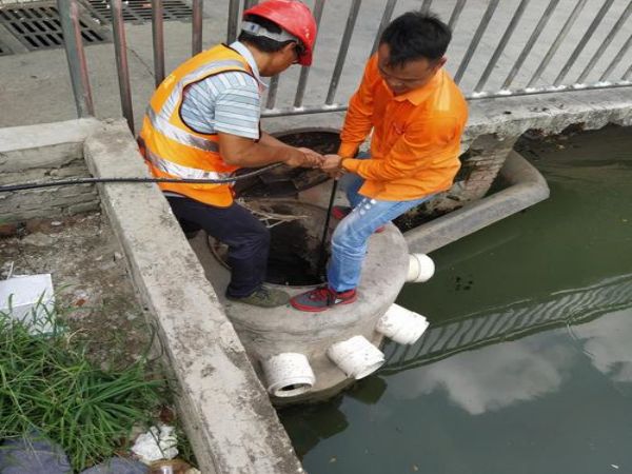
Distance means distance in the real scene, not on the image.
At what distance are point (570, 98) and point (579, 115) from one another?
21 cm

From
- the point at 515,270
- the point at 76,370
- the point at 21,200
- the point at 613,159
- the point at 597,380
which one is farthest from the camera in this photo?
the point at 613,159

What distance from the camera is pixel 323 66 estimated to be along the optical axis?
444cm

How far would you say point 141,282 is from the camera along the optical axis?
6.63 feet

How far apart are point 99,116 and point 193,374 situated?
2328 mm

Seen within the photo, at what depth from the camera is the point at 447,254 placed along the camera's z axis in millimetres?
4910

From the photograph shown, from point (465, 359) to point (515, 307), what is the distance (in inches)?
32.7

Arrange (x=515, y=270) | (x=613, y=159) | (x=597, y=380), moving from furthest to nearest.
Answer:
(x=613, y=159) → (x=515, y=270) → (x=597, y=380)

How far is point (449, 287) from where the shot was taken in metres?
4.70

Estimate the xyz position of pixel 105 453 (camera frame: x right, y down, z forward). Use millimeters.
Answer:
(-745, 767, 1888)

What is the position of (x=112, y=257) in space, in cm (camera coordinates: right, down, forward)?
(-99, 10, 259)

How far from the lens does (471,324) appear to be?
14.7 ft

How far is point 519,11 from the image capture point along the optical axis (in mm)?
3709

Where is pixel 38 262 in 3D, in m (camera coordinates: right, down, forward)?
(-1.32, 0.12, 2.54)

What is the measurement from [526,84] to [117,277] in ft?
12.6

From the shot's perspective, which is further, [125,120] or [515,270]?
[515,270]

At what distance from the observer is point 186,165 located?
7.95 ft

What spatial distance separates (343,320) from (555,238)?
10.3ft

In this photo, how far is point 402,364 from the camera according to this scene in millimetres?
4086

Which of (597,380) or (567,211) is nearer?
(597,380)

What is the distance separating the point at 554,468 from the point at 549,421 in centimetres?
34

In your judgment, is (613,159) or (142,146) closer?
(142,146)

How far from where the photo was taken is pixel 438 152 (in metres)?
2.79
